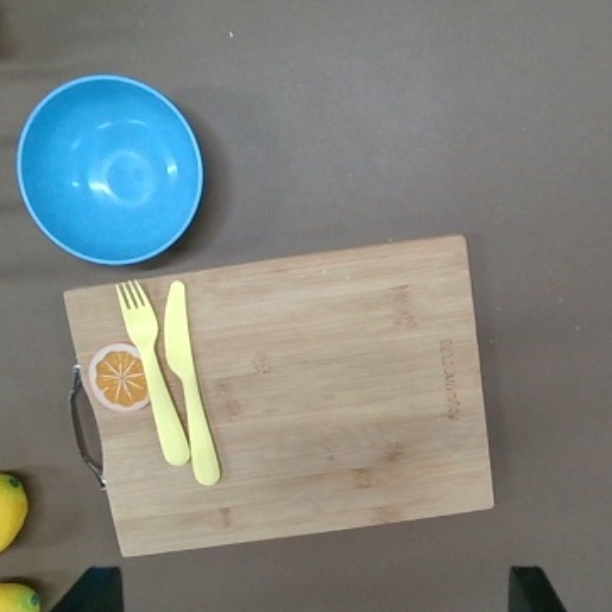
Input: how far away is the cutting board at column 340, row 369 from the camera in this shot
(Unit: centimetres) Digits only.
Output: 54.2
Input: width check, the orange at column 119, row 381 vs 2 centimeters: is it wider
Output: Yep
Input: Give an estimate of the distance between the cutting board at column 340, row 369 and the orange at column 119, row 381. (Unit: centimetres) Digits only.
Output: 18.2
